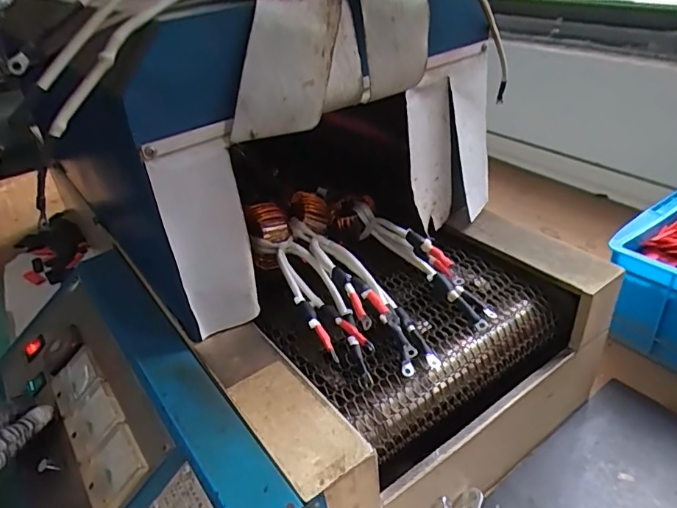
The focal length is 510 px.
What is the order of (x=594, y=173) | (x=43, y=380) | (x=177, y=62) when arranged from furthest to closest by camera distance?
(x=594, y=173), (x=43, y=380), (x=177, y=62)

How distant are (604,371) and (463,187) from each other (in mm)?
354

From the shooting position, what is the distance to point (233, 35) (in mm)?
485

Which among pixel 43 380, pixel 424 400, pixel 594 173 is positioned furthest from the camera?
pixel 594 173

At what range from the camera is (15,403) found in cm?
54.1

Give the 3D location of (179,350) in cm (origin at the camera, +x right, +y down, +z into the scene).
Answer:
(-17.1, 10.3, 54.5)

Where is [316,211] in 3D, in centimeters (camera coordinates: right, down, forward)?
(-2.9, -5.6, 67.0)

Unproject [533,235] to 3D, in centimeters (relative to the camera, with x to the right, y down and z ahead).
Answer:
(25.2, -2.3, 65.3)

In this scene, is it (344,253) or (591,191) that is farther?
(591,191)

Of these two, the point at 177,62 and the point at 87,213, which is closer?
the point at 177,62

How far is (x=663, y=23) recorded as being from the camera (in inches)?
39.81

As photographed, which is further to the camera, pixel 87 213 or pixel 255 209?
pixel 87 213

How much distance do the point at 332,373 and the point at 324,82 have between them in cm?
29.2

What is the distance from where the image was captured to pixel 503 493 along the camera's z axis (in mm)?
606

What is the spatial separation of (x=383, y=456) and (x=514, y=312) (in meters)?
0.230

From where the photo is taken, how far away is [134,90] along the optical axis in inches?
19.47

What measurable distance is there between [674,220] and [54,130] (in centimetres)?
87.3

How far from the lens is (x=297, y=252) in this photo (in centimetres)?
62.5

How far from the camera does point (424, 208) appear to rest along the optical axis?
657 millimetres

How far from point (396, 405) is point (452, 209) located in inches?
12.00

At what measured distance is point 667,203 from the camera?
82.9cm

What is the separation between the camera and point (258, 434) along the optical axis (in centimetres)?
44.5

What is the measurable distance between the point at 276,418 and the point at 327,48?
1.132ft
